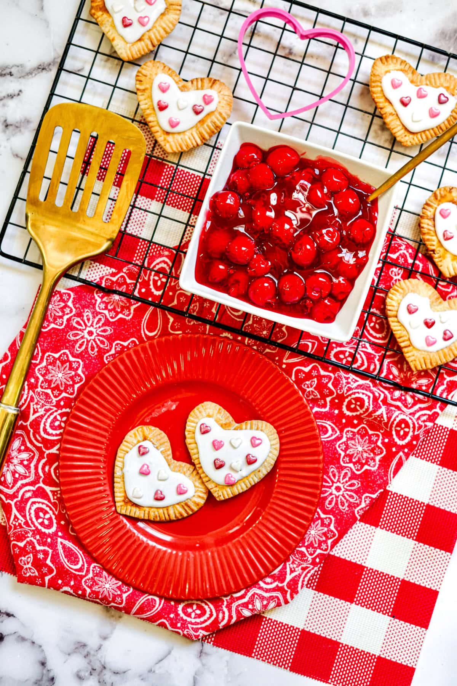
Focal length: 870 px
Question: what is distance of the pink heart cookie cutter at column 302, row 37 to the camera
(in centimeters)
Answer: 69.2 cm

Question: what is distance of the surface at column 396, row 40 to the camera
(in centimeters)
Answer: 72.2 cm

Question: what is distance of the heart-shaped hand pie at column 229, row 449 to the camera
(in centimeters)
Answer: 69.9 cm

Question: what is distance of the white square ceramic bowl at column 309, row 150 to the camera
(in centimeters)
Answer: 66.3 cm

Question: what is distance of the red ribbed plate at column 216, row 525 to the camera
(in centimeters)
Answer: 71.7 cm

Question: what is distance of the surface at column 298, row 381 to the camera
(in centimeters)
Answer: 71.8 cm

